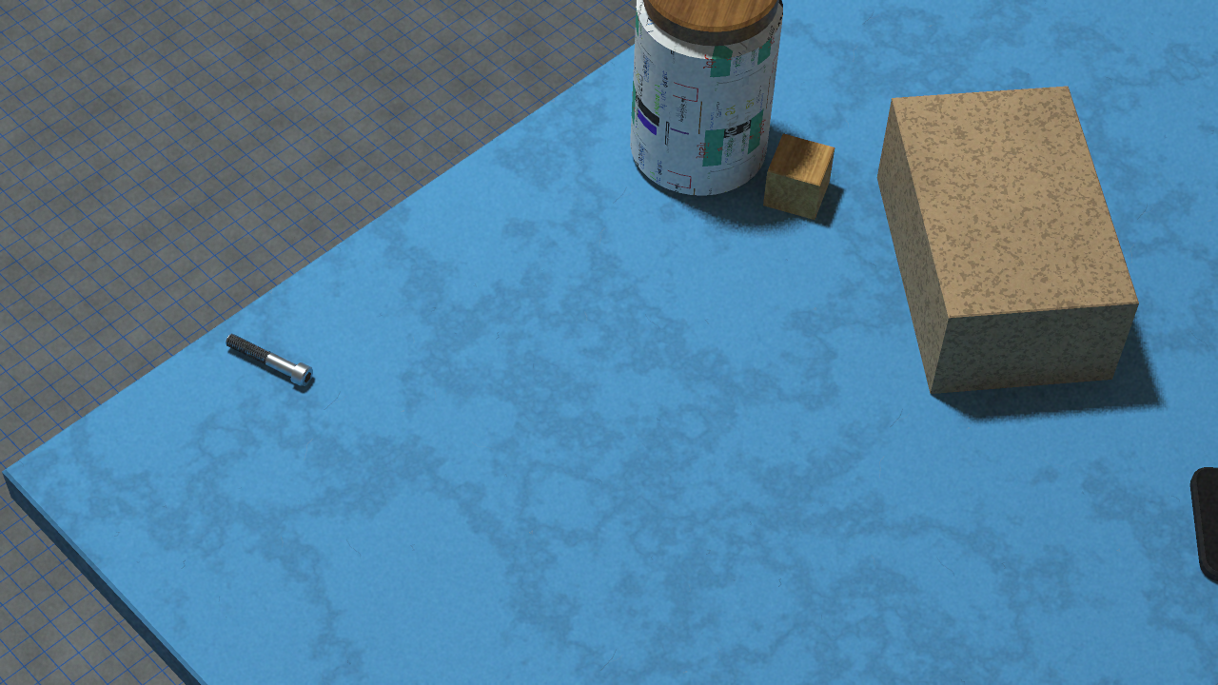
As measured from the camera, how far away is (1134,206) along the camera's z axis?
51.83 inches

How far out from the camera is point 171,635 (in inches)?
44.33

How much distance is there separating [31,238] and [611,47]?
0.730 meters

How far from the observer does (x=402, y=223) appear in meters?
1.296

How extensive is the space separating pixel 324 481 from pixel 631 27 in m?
1.581

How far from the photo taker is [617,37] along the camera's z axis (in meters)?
2.673

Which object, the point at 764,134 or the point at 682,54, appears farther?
the point at 764,134

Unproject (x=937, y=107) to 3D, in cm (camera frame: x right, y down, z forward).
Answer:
(19.1, -13.7, 126.4)

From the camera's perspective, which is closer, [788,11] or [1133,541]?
[1133,541]

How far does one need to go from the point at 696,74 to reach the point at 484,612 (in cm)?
32.6

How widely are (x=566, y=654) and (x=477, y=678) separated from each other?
48 millimetres

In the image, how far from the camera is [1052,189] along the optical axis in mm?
1227

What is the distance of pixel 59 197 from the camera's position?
249.9 cm

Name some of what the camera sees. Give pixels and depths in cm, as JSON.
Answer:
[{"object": "bolt", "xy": [272, 360], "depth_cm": 122.1}, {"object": "box", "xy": [1004, 240], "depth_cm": 120.4}]

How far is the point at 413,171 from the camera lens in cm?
253.4

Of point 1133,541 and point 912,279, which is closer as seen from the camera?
point 1133,541

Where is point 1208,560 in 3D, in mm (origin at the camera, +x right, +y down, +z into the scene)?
(320, 116, 1157)

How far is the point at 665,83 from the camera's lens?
124.0cm
